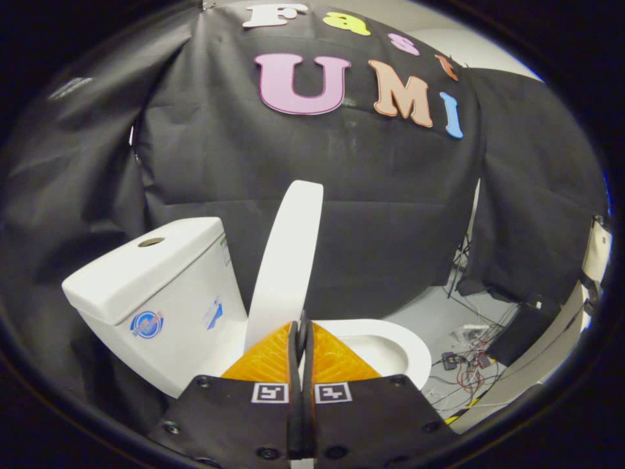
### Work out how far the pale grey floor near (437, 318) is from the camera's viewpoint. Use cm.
94.3 centimetres.

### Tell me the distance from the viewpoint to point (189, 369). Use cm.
21.7 centimetres.

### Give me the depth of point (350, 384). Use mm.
62 millimetres.

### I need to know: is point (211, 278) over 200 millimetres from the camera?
Yes.

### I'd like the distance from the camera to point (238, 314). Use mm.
475 millimetres.

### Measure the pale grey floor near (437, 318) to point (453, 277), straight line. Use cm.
54.7 centimetres.

